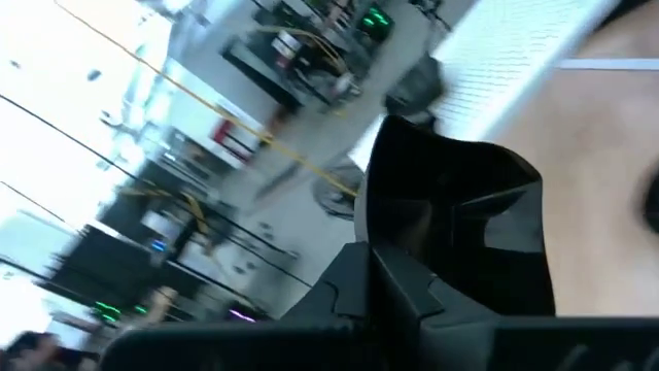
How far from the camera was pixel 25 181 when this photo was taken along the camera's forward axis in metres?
2.980

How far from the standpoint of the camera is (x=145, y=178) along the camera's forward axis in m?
2.505

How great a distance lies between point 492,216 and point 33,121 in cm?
406.6

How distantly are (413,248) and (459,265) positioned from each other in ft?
0.070

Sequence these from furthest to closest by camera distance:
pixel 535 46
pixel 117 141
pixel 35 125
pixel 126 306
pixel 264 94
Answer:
pixel 264 94 → pixel 117 141 → pixel 35 125 → pixel 126 306 → pixel 535 46

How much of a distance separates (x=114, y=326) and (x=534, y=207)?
3033 millimetres

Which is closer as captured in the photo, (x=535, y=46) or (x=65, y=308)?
(x=535, y=46)

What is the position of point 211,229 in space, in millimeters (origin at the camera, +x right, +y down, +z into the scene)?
(-1039, 346, 2865)

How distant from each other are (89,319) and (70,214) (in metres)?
1.127

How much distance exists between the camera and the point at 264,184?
17.528 ft

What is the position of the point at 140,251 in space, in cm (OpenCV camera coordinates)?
(-149.2, 48.9, 257.7)

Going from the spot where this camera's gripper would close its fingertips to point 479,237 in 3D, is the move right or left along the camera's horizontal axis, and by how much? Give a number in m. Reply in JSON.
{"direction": "right", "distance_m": 0.049}

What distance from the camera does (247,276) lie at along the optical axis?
143.49 inches

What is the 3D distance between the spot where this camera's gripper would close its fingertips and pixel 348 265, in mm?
28

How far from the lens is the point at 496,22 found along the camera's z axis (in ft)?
1.321

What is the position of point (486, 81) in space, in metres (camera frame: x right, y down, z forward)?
(0.161, -0.111, 0.345)

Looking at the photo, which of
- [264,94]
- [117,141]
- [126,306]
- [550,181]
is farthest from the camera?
[264,94]

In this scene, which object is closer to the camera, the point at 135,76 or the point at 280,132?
the point at 135,76

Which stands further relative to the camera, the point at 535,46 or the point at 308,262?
the point at 308,262

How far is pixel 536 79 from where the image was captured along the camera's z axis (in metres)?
0.293

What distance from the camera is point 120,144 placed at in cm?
357.6

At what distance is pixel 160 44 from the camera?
13.497ft

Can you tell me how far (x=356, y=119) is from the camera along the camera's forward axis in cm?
388.0

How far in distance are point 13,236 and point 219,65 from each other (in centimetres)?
317.6

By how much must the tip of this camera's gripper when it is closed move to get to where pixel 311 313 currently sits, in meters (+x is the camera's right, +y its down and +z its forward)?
(-0.014, 0.003, -0.050)

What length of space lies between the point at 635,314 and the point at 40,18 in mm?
4349

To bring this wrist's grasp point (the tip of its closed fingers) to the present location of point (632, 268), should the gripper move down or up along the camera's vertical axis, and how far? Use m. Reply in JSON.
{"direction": "down", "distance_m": 0.050}
